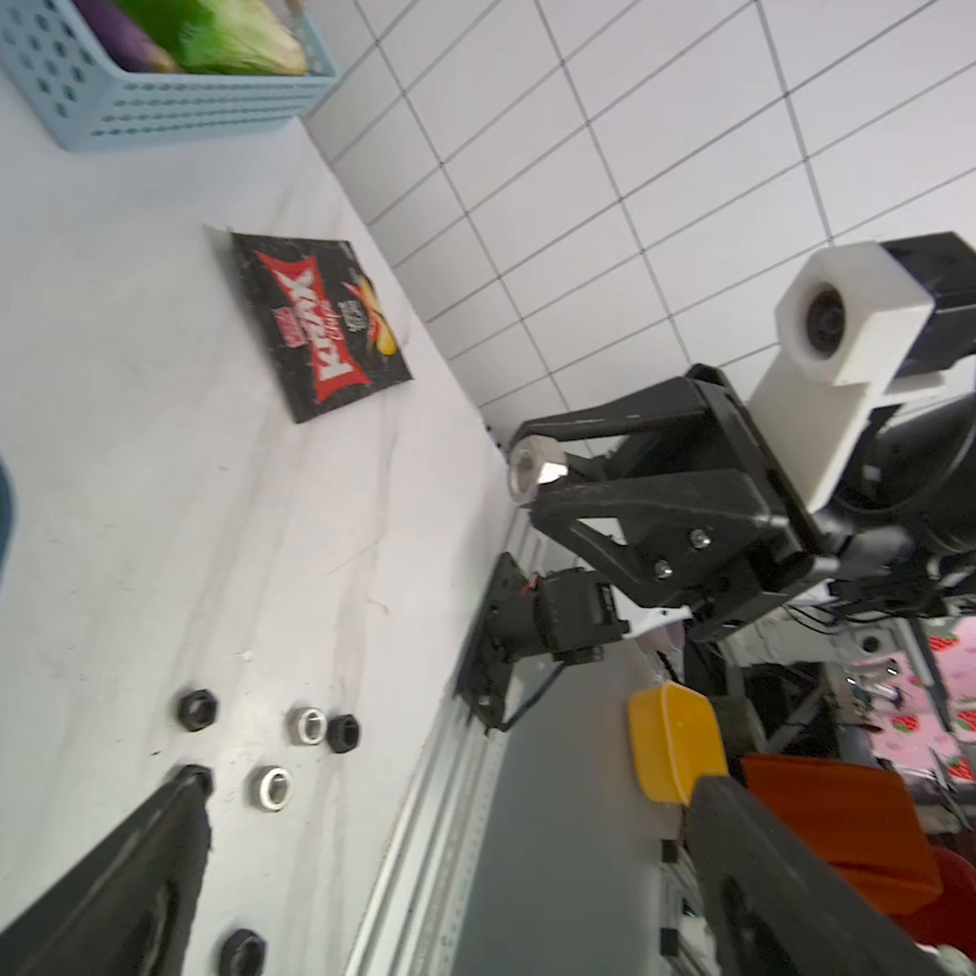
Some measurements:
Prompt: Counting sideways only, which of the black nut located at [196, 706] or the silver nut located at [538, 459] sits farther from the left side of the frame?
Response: the silver nut

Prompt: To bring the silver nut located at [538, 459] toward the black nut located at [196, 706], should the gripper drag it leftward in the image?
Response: yes

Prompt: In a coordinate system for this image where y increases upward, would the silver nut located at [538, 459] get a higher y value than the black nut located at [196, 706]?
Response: yes

